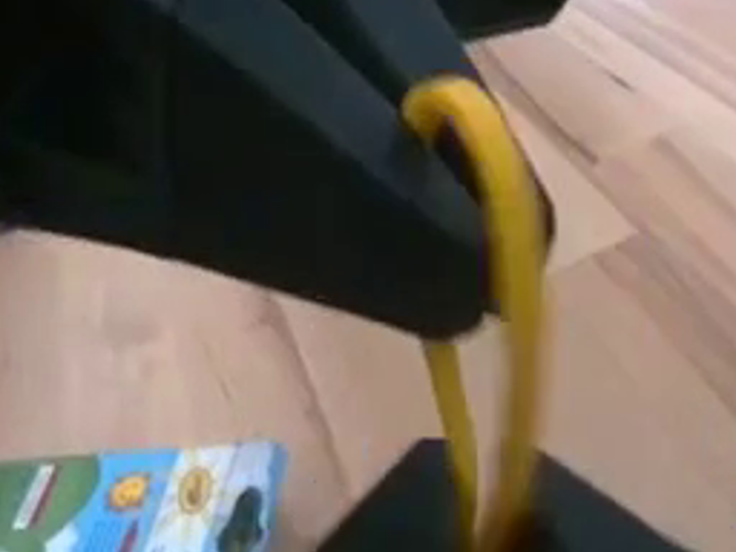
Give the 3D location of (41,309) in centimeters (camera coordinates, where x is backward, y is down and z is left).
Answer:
(-43.7, 1.6, 15.1)

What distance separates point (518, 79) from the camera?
1.519 ft

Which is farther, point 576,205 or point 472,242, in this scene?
point 576,205

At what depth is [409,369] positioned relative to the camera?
329 mm

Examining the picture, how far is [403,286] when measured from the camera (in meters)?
0.084

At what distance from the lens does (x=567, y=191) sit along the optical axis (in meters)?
0.380

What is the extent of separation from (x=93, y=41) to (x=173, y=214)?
0.019 meters

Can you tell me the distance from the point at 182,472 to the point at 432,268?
224 mm

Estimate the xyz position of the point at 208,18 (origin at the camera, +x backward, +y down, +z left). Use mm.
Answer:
(-89, -24, 15)

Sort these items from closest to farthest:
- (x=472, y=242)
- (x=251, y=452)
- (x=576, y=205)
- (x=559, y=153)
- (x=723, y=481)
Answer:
(x=472, y=242)
(x=723, y=481)
(x=251, y=452)
(x=576, y=205)
(x=559, y=153)

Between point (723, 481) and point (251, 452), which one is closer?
point (723, 481)

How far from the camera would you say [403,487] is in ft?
0.294

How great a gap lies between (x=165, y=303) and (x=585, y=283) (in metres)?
0.182

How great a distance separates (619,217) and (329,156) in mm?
292

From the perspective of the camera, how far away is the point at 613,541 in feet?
0.262

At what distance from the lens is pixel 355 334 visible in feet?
1.160

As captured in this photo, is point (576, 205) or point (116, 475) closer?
point (116, 475)

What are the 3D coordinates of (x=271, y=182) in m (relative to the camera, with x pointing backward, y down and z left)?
(-0.087, -0.009, 0.009)

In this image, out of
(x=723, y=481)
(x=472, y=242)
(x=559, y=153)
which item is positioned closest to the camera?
(x=472, y=242)

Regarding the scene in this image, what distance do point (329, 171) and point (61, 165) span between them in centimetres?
3.9

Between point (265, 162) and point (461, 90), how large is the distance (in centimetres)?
1.9

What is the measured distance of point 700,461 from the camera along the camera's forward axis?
0.859ft

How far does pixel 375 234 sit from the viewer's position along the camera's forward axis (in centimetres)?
8.3
